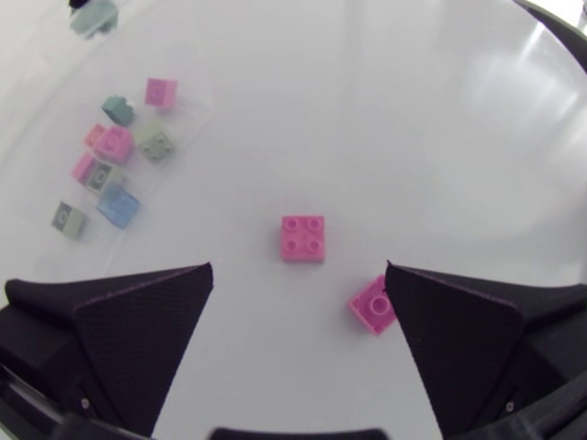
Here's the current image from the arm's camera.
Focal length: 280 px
Question: How much distance separates the camera from the point at (319, 185)? No need to be exact.
Answer: Approximately 23 centimetres.

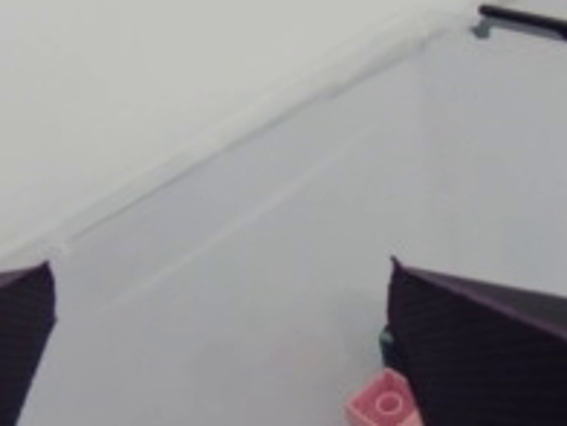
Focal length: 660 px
Question: How much distance separates the camera from the point at (264, 389)? No need to be exact.
Answer: Approximately 32 centimetres.

